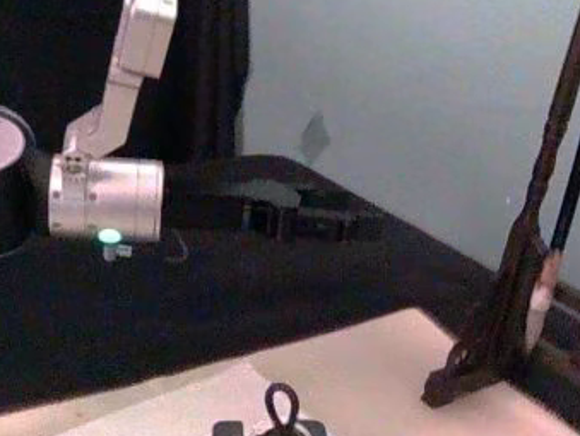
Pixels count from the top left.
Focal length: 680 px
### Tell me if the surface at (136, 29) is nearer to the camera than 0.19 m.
No.

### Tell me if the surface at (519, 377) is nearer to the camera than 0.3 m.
No.

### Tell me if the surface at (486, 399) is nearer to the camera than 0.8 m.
Yes.

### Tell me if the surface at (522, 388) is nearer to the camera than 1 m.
Yes.

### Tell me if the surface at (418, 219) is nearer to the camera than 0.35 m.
No.

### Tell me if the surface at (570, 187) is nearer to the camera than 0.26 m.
No.

